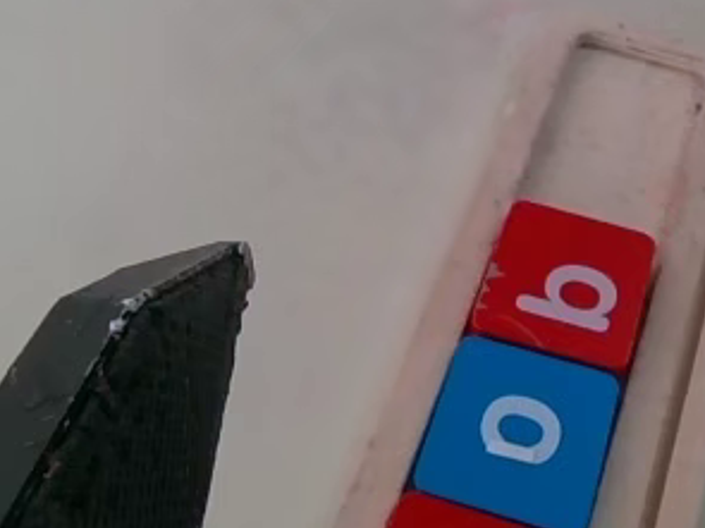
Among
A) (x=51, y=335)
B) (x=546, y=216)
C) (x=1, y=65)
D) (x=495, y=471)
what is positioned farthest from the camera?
(x=1, y=65)

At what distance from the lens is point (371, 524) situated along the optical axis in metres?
0.168

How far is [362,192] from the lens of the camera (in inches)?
8.25

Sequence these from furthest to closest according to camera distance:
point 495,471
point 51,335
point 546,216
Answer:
point 546,216 > point 495,471 > point 51,335

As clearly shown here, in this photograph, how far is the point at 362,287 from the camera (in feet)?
0.650

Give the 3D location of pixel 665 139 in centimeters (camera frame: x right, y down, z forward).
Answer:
(7.0, -2.8, 20.2)

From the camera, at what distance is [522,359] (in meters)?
0.176

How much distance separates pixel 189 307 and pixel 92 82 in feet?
0.510

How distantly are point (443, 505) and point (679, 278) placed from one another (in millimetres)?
67

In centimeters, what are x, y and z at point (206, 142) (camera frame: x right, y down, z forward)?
(-3.2, -2.8, 22.0)

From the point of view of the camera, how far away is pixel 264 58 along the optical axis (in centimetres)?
23.1

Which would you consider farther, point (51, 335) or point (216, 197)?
point (216, 197)

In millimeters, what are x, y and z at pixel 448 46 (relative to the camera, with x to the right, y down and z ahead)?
(24, -53, 228)

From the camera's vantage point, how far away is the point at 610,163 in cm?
20.1

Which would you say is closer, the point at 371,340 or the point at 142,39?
the point at 371,340

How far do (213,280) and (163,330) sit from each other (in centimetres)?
1.3

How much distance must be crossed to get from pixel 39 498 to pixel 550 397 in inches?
4.77

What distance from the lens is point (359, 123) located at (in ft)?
0.719

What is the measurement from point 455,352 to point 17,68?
0.130m

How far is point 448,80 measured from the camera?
22.3cm

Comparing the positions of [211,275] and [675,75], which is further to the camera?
[675,75]

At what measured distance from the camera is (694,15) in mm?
224

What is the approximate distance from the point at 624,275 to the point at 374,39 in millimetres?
90
